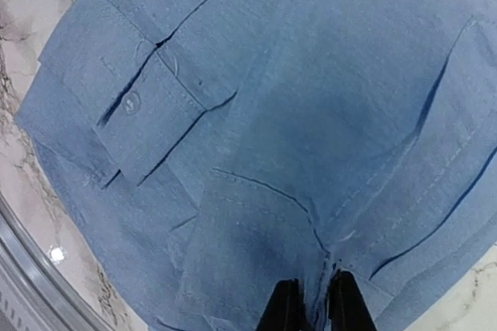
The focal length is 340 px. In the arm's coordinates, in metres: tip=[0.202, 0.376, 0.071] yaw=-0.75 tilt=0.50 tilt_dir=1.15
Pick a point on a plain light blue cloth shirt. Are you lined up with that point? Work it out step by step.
Plain light blue cloth shirt: pixel (304, 81)
Going straight down, the gripper lands at: (323, 242)
Error right in the picture ≈ -0.007 m
Error up in the picture ≈ 0.070 m
Picture right, in the arm's axes = (cos(yaw), sin(yaw)) = (cos(-0.75), sin(-0.75)) = (0.732, -0.682)
Picture up, in the arm's axes = (-sin(yaw), cos(yaw)) = (0.682, 0.732)
Move = error right × picture right + error up × picture up = -0.007 × (0.732, -0.682) + 0.070 × (0.682, 0.732) = (0.043, 0.056) m
Goal = tip + move = (0.202, 0.376) + (0.043, 0.056) = (0.245, 0.432) m
Length of the move = √(0.043² + 0.056²) = 0.071 m
Lined up (within 0.02 m)? 0.071 ≥ 0.02, so no
